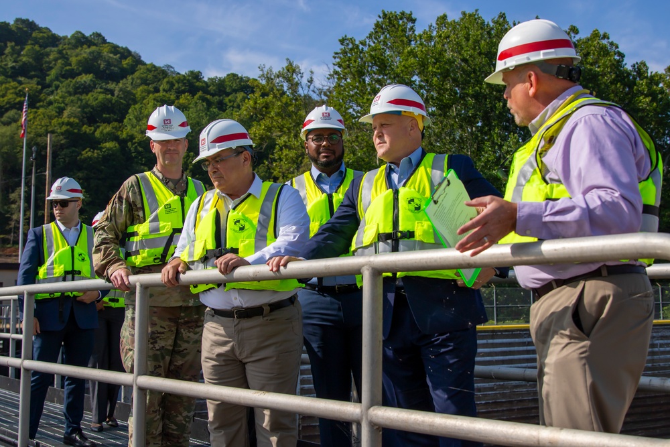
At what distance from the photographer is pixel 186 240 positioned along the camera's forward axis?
12.8 feet

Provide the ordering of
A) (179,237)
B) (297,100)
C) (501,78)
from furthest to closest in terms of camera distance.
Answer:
(297,100)
(179,237)
(501,78)

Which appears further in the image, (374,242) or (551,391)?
(374,242)

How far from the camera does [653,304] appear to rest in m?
2.13

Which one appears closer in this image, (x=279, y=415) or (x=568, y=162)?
(x=568, y=162)

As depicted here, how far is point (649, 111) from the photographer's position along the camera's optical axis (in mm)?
34781

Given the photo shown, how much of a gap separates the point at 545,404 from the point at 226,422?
1846 mm

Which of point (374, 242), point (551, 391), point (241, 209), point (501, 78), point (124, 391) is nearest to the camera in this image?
point (551, 391)

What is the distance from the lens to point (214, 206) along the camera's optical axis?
3848mm

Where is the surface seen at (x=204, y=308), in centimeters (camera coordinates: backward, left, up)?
(-442, 82, -54)

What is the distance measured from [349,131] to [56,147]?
57.3 metres

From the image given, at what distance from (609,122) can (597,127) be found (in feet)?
0.14

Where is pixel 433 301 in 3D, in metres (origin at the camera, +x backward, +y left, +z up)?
(-2.99, -0.42, -0.34)

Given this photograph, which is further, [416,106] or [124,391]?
[124,391]

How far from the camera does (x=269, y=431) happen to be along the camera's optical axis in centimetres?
335

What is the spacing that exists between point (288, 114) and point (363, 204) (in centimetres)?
2984

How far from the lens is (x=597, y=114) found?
2.07 meters

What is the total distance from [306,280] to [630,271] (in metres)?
2.10

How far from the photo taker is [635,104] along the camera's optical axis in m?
34.7

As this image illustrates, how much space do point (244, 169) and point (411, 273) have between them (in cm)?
126

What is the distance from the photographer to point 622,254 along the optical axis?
1720 mm

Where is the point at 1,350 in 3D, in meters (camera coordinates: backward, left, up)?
(-13.22, 6.29, -2.40)

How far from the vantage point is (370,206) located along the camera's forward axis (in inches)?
125
